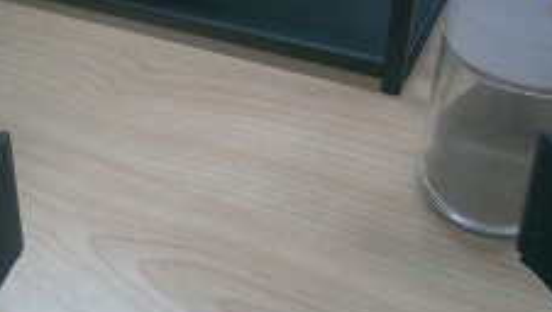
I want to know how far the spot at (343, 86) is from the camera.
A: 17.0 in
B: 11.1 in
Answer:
B
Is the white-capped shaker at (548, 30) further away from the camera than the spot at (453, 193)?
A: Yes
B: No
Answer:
B
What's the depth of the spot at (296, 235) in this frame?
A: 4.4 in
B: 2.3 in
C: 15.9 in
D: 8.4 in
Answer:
D
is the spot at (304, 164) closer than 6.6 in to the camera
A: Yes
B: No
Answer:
B
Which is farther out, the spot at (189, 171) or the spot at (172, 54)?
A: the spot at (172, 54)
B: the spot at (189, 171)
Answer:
A
